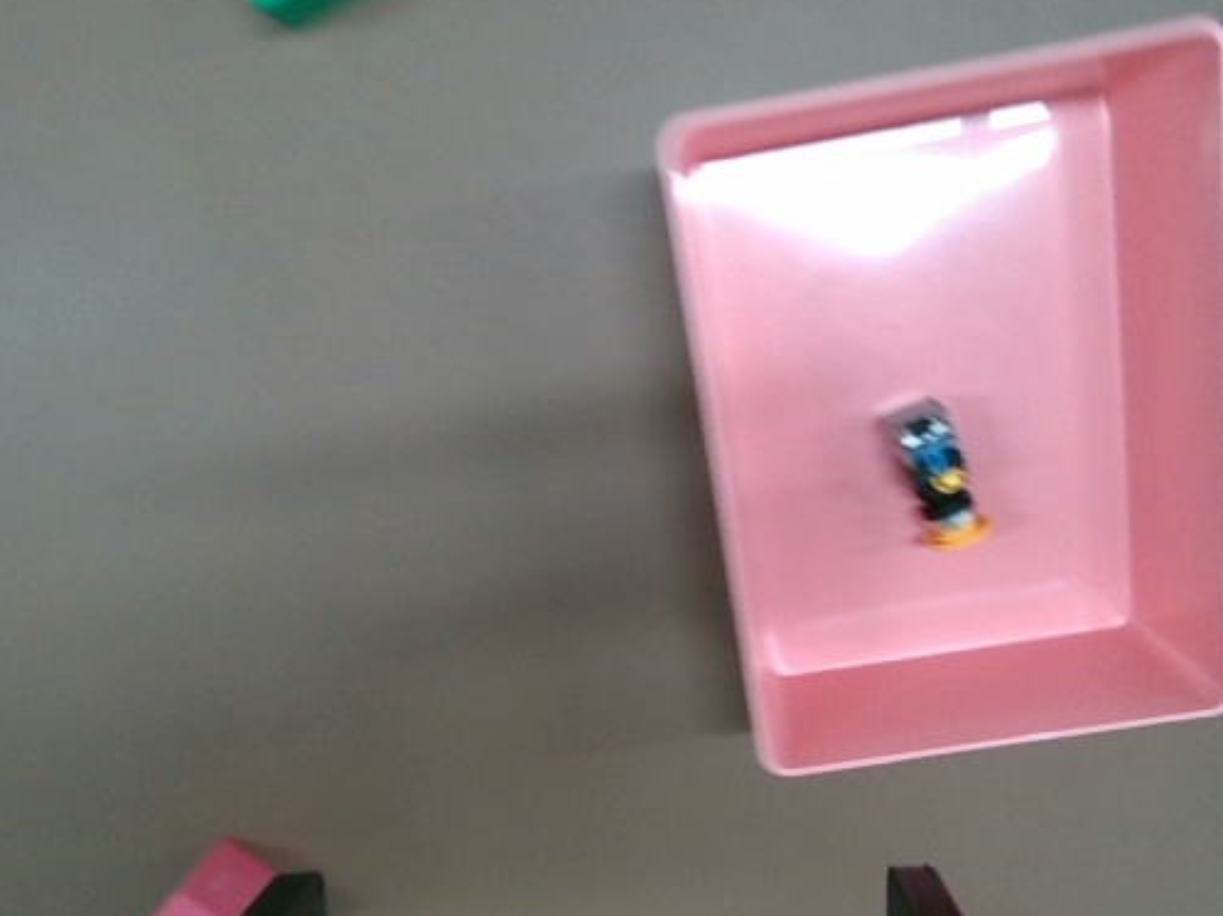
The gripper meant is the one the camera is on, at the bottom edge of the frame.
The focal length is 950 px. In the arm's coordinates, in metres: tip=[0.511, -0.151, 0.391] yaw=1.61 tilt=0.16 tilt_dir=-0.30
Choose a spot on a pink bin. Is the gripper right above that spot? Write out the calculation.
Pink bin: at (995, 236)
Where the gripper would land: (684, 454)
Error right in the picture: about 0.168 m
Error up in the picture: about 0.120 m
Picture right, in the arm's axes = (cos(yaw), sin(yaw)) = (cos(1.61), sin(1.61)) = (-0.039, 0.999)
Picture up, in the arm's axes = (-sin(yaw), cos(yaw)) = (-0.999, -0.039)
Move = error right * picture right + error up * picture up = 0.168 * (-0.039, 0.999) + 0.120 * (-0.999, -0.039) = (-0.126, 0.163) m
New position = tip + move = (0.511, -0.151) + (-0.126, 0.163) = (0.385, 0.012) m
Distance to move = sqrt((-0.126)^2 + 0.163^2) = 0.206 m
Lined up (within 0.02 m)? 0.206 >= 0.02, so no
